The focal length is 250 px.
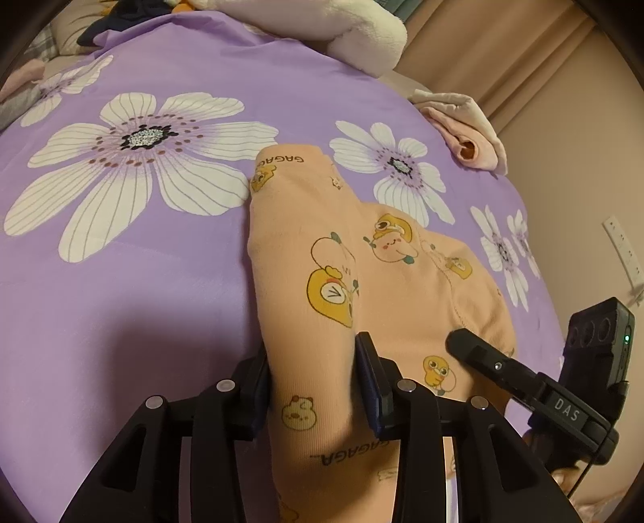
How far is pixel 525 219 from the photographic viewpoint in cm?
65.0

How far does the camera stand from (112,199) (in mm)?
117

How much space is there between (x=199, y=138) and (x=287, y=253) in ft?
0.541

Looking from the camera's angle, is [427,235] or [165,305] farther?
[427,235]

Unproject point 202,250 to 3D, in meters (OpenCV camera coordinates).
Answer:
(-0.069, -0.016, 0.134)

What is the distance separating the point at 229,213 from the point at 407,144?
0.390 metres

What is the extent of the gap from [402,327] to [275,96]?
1.122 feet

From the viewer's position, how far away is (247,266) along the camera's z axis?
5.65 inches

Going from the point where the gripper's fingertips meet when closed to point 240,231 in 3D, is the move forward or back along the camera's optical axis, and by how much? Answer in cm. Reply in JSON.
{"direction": "forward", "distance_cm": 2.3}

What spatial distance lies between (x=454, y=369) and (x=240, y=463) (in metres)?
0.137

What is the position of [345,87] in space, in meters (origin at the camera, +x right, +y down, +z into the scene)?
(0.045, -0.353, 0.362)

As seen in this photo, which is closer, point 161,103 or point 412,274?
point 412,274

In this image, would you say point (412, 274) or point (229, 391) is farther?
point (412, 274)

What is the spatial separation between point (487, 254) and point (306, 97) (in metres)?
0.397

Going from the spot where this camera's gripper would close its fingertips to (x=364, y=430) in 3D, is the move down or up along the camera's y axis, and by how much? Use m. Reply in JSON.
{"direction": "down", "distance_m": 0.027}

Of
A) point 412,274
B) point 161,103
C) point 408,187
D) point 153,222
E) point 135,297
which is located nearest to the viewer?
point 135,297

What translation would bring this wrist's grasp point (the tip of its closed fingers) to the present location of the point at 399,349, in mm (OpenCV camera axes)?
(45, 7, 3)

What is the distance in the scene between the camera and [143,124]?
0.160m

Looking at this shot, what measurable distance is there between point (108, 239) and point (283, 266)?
110 millimetres

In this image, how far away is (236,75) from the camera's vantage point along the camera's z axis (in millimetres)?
269

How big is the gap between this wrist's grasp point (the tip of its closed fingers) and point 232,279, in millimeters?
60

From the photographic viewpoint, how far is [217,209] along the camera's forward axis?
0.153m

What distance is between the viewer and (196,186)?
0.155 meters

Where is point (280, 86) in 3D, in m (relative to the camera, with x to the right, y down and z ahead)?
(-0.063, -0.301, 0.304)

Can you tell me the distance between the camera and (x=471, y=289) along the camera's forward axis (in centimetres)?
16.3

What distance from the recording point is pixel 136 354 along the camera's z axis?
0.294 feet

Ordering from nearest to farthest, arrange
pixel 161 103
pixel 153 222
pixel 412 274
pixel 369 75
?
pixel 153 222, pixel 412 274, pixel 161 103, pixel 369 75
